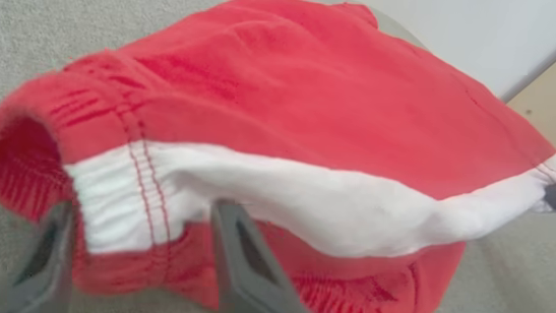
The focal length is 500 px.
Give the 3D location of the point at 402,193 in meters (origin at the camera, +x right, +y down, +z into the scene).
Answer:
(0.039, 0.013, 0.176)

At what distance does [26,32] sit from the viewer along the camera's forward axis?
203 millimetres

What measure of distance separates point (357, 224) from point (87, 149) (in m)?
0.085

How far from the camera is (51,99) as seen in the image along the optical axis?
0.104m

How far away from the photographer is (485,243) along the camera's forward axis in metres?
0.375

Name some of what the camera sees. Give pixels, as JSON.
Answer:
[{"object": "band", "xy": [301, 196]}]

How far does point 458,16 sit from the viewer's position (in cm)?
107.6

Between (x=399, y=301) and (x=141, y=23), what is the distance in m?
0.190

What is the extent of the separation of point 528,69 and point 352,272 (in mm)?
1312

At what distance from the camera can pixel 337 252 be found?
0.509 feet

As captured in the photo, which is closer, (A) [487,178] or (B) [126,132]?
(B) [126,132]

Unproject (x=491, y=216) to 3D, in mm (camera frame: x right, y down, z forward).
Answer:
(89, 27, 241)

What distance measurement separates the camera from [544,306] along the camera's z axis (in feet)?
1.220

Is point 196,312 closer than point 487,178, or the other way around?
point 196,312

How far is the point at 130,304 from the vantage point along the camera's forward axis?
153 millimetres

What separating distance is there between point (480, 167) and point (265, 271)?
0.689 feet

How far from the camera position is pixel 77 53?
0.216m
